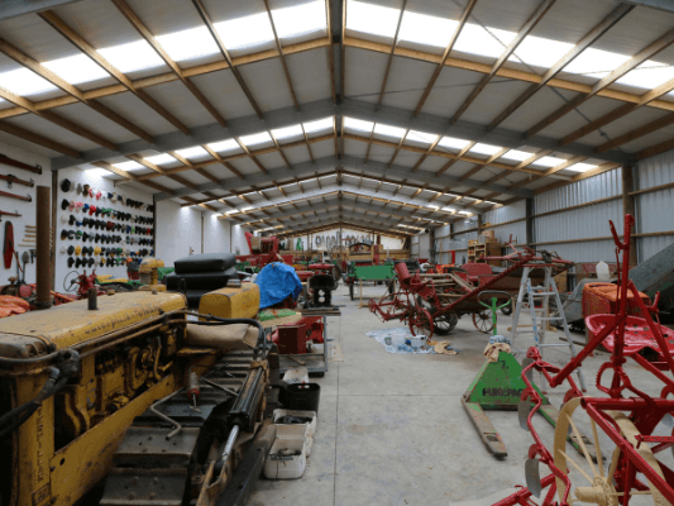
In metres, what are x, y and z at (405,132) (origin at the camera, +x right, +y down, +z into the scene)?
(1.98, -3.49, 10.54)

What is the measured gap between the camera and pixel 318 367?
4600 millimetres

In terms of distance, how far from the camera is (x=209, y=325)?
2.75 metres

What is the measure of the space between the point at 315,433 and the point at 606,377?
11.7 feet

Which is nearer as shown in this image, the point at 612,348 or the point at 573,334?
the point at 612,348

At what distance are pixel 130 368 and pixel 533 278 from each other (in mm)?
5163

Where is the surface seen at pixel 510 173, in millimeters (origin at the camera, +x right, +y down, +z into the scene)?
(6082, -2772, 12773)

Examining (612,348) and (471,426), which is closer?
(612,348)

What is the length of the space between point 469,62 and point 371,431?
6.49 meters

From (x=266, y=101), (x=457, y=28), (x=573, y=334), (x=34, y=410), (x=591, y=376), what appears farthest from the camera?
(x=266, y=101)

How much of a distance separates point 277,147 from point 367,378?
29.3ft

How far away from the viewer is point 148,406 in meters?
2.20

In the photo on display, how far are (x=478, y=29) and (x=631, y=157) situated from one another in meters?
6.62

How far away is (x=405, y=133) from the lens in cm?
1064

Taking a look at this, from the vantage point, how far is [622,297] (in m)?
1.63

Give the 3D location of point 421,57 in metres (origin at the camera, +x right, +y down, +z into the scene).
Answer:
(1.53, -3.52, 6.58)

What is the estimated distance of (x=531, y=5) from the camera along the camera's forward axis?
4952 millimetres

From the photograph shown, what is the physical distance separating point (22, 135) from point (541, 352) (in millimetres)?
10198

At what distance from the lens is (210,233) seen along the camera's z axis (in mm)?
19327

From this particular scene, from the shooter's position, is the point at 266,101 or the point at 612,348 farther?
the point at 266,101

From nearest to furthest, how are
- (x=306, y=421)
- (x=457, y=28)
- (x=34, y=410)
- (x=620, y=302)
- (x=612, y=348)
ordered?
(x=34, y=410) → (x=620, y=302) → (x=612, y=348) → (x=306, y=421) → (x=457, y=28)

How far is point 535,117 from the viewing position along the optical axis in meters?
8.31

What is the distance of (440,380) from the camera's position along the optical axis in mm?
4321
